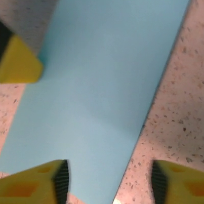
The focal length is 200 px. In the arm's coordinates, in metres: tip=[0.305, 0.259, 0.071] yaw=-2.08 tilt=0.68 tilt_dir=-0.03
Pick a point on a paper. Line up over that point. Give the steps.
Paper: at (106, 74)
Spot straight below the gripper: (138, 151)
Error right in the picture ≈ -0.024 m
Error up in the picture ≈ 0.062 m
Picture right, in the arm's axes = (cos(yaw), sin(yaw)) = (cos(-2.08), sin(-2.08)) = (-0.487, -0.873)
Picture up, in the arm's axes = (-sin(yaw), cos(yaw)) = (0.873, -0.487)
Move = error right × picture right + error up × picture up = -0.024 × (-0.487, -0.873) + 0.062 × (0.873, -0.487) = (0.066, -0.009) m
Target = tip + move = (0.305, 0.259) + (0.066, -0.009) = (0.371, 0.250) m
Distance to move = √(0.066² + (-0.009)²) = 0.067 m
Lined up before moving (within 0.02 m)? 0.067 ≥ 0.02, so no
